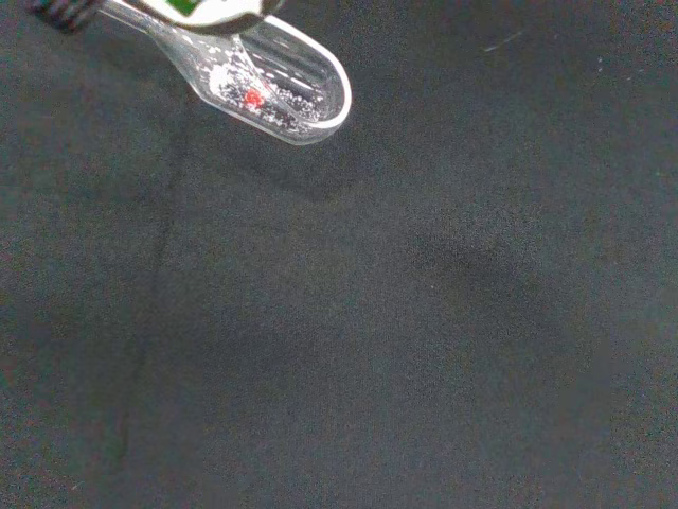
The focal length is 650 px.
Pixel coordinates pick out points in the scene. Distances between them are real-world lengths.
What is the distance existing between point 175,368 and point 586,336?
148mm

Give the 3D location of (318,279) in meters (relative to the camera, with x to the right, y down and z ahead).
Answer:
(-0.008, 0.008, 0.220)

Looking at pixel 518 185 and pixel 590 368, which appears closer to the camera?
pixel 590 368

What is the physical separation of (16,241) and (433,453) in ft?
0.473

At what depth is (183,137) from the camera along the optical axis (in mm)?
226

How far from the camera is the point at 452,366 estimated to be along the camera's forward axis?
0.221 m

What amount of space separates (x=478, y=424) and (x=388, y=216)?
0.079 meters

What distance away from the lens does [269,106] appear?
0.236 m

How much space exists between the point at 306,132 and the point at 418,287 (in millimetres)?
71

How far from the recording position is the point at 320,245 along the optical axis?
0.225m

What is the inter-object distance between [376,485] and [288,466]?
28 mm

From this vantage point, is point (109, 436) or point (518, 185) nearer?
point (109, 436)

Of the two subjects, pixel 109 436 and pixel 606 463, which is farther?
pixel 606 463

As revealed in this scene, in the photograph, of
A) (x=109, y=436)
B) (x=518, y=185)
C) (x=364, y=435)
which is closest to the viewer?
(x=109, y=436)

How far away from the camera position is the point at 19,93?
8.44 inches

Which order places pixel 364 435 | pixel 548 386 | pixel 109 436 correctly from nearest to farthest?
pixel 109 436 < pixel 364 435 < pixel 548 386

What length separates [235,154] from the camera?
9.01 inches

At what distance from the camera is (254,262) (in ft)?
0.707

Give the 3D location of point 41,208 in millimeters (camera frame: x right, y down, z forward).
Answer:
(-93, -15, 202)

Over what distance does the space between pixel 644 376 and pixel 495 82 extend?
0.436 feet

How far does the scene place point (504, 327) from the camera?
0.764ft

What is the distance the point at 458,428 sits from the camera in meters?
0.213

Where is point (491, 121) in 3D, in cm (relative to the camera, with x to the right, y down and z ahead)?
(6.2, -5.6, 26.9)
